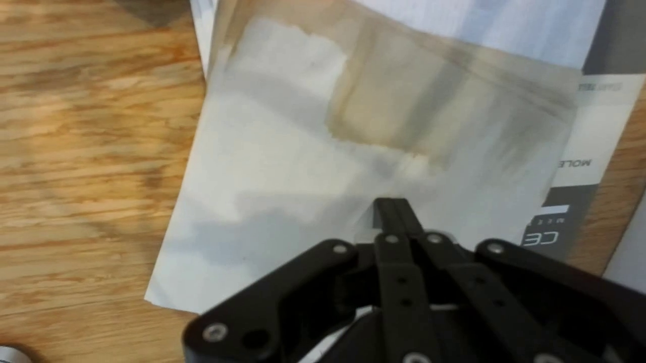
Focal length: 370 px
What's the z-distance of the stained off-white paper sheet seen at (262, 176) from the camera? Maybe 157 mm.
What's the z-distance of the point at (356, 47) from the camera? Maybe 137 mm.
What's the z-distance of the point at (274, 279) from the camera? Maybe 104 mm.
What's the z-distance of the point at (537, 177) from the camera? Maybe 188 mm.
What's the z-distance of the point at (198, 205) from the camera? Maybe 158 mm.
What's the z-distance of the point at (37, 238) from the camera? Maybe 151 mm.
